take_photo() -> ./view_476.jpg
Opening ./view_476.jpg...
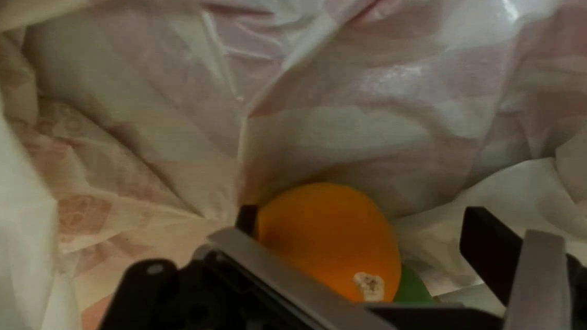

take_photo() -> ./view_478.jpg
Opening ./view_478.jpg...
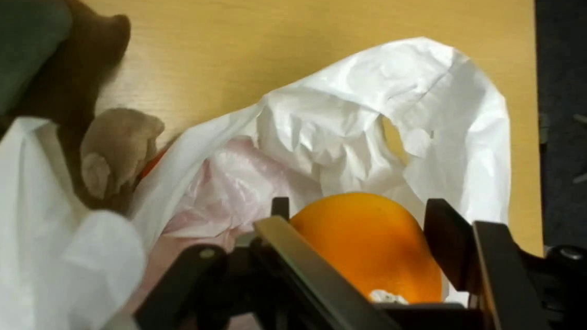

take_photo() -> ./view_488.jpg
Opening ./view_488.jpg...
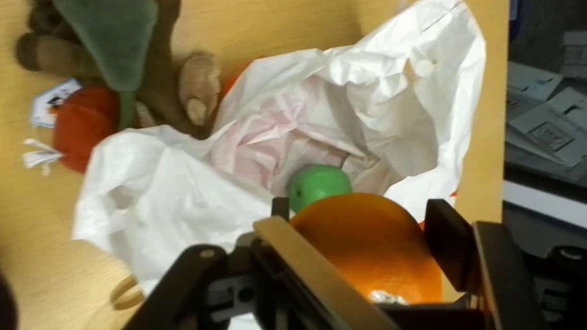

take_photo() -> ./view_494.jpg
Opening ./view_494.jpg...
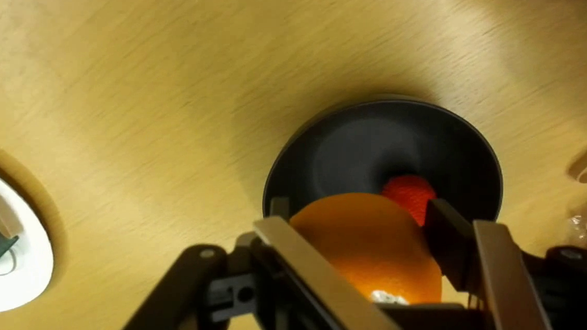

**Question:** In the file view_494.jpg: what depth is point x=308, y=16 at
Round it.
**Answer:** 28cm

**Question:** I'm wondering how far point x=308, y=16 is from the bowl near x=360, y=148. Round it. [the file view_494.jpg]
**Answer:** 12cm

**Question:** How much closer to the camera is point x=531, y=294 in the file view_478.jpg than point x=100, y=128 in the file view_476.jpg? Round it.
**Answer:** 7cm

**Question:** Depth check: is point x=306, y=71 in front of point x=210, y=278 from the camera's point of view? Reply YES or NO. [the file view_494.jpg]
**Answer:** NO

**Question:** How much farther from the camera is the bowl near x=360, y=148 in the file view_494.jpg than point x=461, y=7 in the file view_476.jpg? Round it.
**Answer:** 19cm

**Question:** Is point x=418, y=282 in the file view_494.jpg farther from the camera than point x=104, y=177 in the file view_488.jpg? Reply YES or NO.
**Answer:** NO

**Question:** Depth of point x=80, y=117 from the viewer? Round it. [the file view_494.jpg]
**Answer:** 33cm

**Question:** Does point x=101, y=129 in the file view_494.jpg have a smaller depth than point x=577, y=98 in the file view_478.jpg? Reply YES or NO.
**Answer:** YES

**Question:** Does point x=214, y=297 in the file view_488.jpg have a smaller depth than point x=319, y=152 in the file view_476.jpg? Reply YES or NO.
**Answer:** YES

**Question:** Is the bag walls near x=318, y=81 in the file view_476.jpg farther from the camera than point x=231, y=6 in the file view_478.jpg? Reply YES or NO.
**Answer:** NO

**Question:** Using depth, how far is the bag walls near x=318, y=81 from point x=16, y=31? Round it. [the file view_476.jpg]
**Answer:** 11cm

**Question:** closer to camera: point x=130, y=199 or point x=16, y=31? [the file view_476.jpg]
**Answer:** point x=16, y=31

